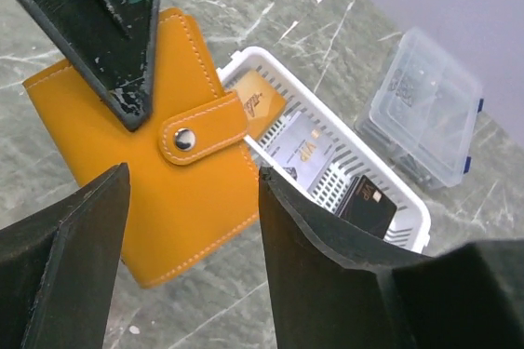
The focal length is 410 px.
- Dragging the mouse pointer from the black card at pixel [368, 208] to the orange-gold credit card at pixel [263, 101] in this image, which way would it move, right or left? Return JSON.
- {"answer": "left"}
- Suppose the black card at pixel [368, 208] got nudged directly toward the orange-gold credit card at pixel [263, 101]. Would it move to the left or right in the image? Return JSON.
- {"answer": "left"}
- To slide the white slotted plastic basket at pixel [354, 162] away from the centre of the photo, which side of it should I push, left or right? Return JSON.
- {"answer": "left"}
